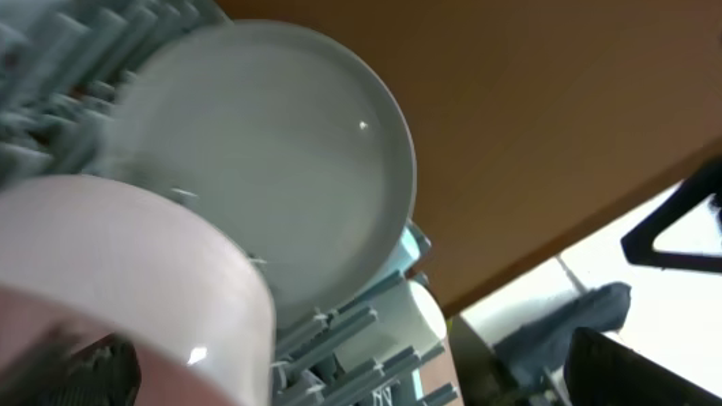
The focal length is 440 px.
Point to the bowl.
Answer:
(81, 278)

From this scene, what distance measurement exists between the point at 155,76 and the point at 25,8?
0.144 meters

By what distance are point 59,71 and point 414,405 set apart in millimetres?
387

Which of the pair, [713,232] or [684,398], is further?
[713,232]

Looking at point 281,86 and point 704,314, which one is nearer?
point 281,86

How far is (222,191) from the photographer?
274mm

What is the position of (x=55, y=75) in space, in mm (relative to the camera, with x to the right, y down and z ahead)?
(-227, -95, 321)

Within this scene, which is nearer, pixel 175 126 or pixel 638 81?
pixel 175 126

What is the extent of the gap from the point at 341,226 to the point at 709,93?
636 mm

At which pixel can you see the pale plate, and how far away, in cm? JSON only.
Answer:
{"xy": [271, 155], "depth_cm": 27.5}

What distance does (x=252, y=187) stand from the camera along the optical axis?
277 mm

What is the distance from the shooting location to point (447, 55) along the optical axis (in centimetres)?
66.0

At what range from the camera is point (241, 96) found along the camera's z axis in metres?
0.260

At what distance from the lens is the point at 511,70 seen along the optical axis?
66.0 cm

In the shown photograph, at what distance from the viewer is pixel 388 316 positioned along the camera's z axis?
14.07 inches

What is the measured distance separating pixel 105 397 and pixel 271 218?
0.666 ft

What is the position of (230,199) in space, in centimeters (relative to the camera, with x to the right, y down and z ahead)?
(-8.2, -0.2, 27.6)

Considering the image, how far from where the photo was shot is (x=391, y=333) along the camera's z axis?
35.7 cm

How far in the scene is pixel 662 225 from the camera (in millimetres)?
209
